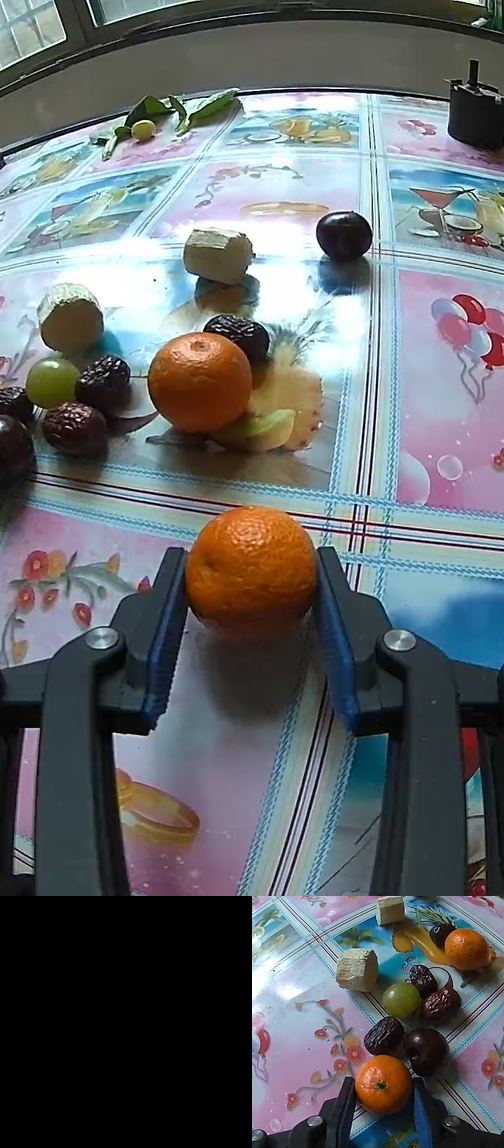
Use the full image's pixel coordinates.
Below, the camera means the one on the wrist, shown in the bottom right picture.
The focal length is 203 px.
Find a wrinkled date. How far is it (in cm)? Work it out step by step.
Pixel: (384, 1036)
Endpoints: (369, 1052), (399, 1021)
Span in the image = √((399 - 369)² + (1052 - 1021)²) = 43 px
Real span ≈ 2.8 cm
Distance from the camera = focal length × real span / span in the image = 203 × 2.8 / 43 = 13.2 cm
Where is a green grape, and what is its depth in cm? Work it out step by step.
Pixel: (401, 1000)
Endpoints: (386, 1011), (417, 989)
Span in the image = √((417 - 386)² + (1011 - 989)²) = 38 px
Real span ≈ 2.6 cm
Distance from the camera = focal length × real span / span in the image = 203 × 2.6 / 38 = 13.9 cm
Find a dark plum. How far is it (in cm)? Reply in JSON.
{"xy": [427, 1051], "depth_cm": 11.7}
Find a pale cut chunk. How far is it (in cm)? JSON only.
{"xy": [357, 969], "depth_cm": 13.1}
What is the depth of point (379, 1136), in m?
0.118
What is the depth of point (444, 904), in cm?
19.4
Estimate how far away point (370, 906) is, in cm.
19.5
